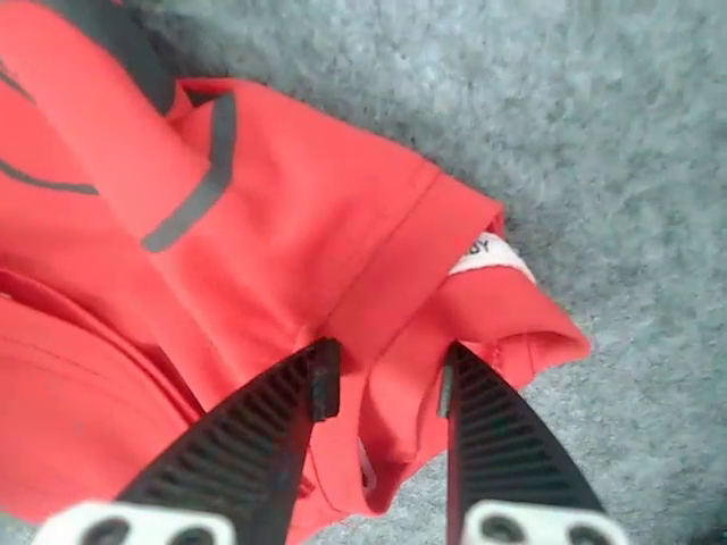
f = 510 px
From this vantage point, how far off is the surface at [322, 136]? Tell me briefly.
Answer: Somewhere near 118mm.
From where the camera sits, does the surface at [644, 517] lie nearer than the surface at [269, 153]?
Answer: No
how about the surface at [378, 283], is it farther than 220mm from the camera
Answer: No
